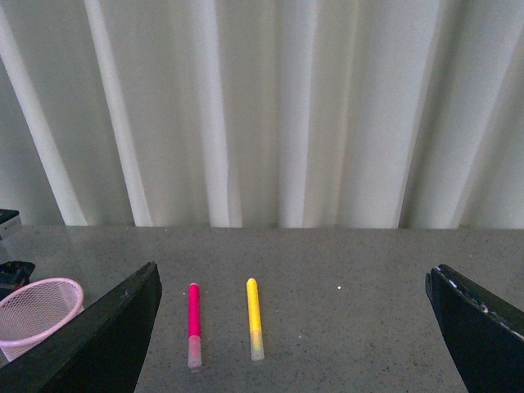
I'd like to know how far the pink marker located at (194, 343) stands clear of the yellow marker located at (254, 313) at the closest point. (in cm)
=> 6.1 cm
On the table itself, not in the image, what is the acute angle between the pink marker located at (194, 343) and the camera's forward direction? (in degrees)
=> 10 degrees
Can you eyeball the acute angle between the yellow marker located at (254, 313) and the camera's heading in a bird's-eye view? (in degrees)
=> 4 degrees
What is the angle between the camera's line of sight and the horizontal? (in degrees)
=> 27 degrees
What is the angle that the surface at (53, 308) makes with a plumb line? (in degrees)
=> 26 degrees
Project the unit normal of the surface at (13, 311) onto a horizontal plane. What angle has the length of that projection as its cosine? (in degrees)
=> 13 degrees
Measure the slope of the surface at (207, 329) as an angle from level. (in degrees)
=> 0 degrees
